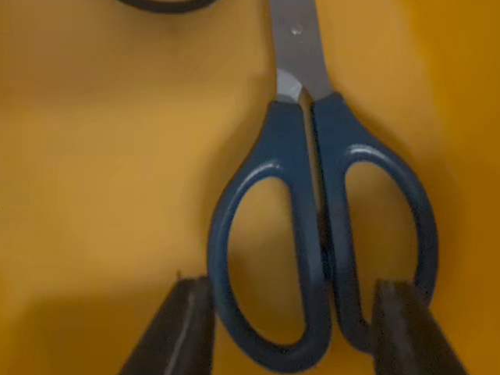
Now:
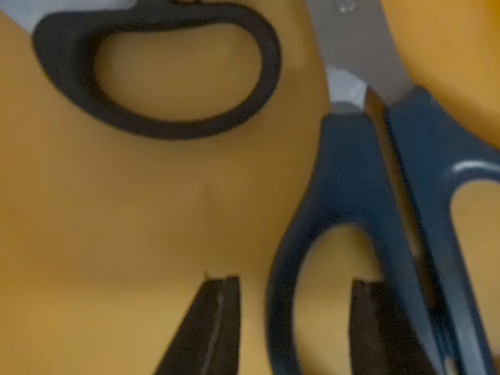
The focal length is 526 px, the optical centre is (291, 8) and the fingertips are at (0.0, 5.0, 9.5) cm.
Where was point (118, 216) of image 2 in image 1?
[108, 63]
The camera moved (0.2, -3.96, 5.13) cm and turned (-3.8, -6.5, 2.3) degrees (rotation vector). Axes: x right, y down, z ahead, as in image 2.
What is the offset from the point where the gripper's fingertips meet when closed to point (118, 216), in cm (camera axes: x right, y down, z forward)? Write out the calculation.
Match in image 1: (108, 63)
Lens distortion: small
Corrected for the turn = (108, 63) rotated by (3.8, 6.5, -2.3) degrees = (175, 33)
Disparity in y = 33 - 216 = -183 px
Pixels from centre = 33 - 8 = 25 px
Depth = (focal length * move down - pixels from centre * move ahead) / disparity = (526 * (-3.96) - 25 * 5.13) / (-183) = (-2082.96 - 128.25) / (-183) = -2211.21 / (-183) = 12.1 cm
Right of the camera ≈ -4.0 cm
Down from the camera ≈ 4.5 cm
Offset = (right, down, depth) - fingertips = (-4.0, 4.5, 12.1) - (0.0, 5.0, 9.5) = (-4.0, -0.5, 2.6) cm
Would closing now pinch that exact spot? no
